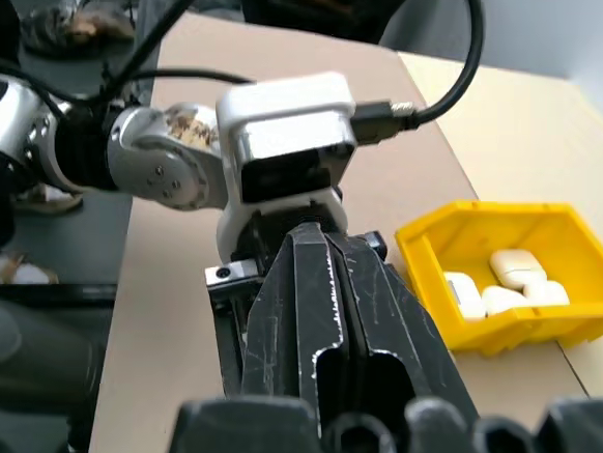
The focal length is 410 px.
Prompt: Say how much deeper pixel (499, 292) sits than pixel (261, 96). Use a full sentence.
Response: Taking pixel (261, 96) as the reference, pixel (499, 292) is farther away by 24.7 cm.

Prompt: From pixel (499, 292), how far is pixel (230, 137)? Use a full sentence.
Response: Measured point to point, pixel (499, 292) and pixel (230, 137) are 33.2 cm apart.

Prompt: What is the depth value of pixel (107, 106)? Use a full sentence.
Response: The estimated depth of pixel (107, 106) from the camera is 25.1 cm.

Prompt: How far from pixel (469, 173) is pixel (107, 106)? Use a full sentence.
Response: Going straight from pixel (107, 106) to pixel (469, 173) covers 44.2 cm.

